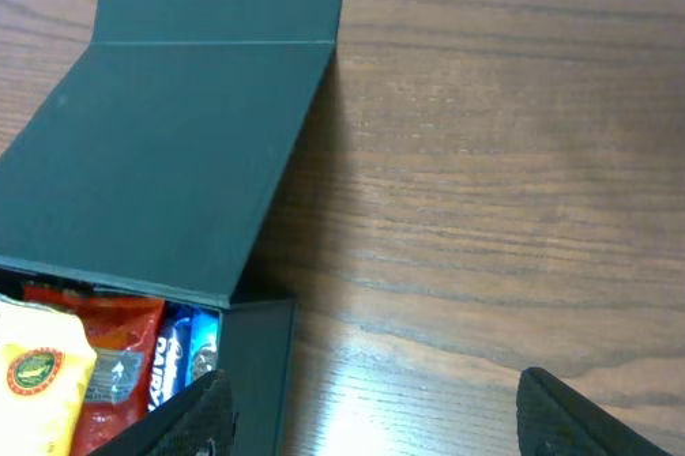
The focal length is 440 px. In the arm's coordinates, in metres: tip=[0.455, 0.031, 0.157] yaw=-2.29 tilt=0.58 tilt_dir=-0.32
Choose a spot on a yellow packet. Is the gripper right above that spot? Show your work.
Yellow packet: pixel (17, 357)
Where the gripper would land: (441, 330)
Offset right in the picture ≈ -0.213 m
Offset up in the picture ≈ -0.013 m
Picture right, in the arm's axes = (cos(yaw), sin(yaw)) = (cos(-2.29), sin(-2.29)) = (-0.659, -0.752)
Picture up, in the arm's axes = (-sin(yaw), cos(yaw)) = (0.752, -0.659)
Move = offset right · picture right + offset up · picture up = -0.213 · (-0.659, -0.752) + (-0.013) · (0.752, -0.659) = (0.131, 0.169) m
Goal = tip + move = (0.455, 0.031) + (0.131, 0.169) = (0.586, 0.200) m
Length of the move = √(0.131² + 0.169²) = 0.214 m
Lined up (within 0.02 m)? 0.214 ≥ 0.02, so no
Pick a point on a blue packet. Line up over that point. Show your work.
Blue packet: pixel (204, 323)
Where the gripper would land: (441, 330)
Offset right in the picture ≈ -0.128 m
Offset up in the picture ≈ 0.005 m
Picture right, in the arm's axes = (cos(yaw), sin(yaw)) = (cos(-2.29), sin(-2.29)) = (-0.659, -0.752)
Picture up, in the arm's axes = (-sin(yaw), cos(yaw)) = (0.752, -0.659)
Move = offset right · picture right + offset up · picture up = -0.128 · (-0.659, -0.752) + 0.005 · (0.752, -0.659) = (0.088, 0.093) m
Goal = tip + move = (0.455, 0.031) + (0.088, 0.093) = (0.543, 0.124) m
Length of the move = √(0.088² + 0.093²) = 0.128 m
Lined up before the move (within 0.02 m)? 0.128 ≥ 0.02, so no
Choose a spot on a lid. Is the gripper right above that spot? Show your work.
Lid: pixel (120, 198)
Where the gripper would land: (441, 330)
Offset right in the picture ≈ -0.174 m
Offset up in the picture ≈ 0.075 m
Picture right, in the arm's axes = (cos(yaw), sin(yaw)) = (cos(-2.29), sin(-2.29)) = (-0.659, -0.752)
Picture up, in the arm's axes = (-sin(yaw), cos(yaw)) = (0.752, -0.659)
Move = offset right · picture right + offset up · picture up = -0.174 · (-0.659, -0.752) + 0.075 · (0.752, -0.659) = (0.171, 0.081) m
Goal = tip + move = (0.455, 0.031) + (0.171, 0.081) = (0.626, 0.112) m
Length of the move = √(0.171² + 0.081²) = 0.189 m
Lined up (within 0.02 m)? 0.189 ≥ 0.02, so no
